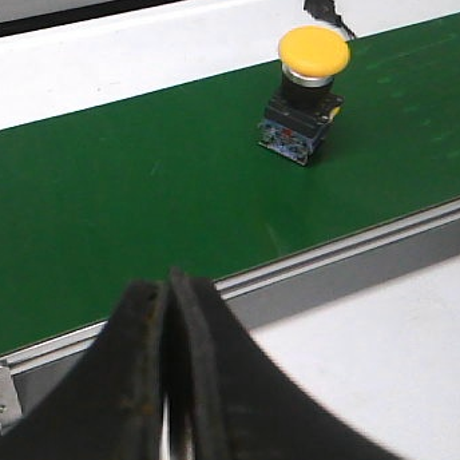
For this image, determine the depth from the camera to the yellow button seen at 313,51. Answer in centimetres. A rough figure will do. Approximately 35 centimetres.
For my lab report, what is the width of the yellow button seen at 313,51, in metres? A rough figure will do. I'd put it at 0.04 metres.
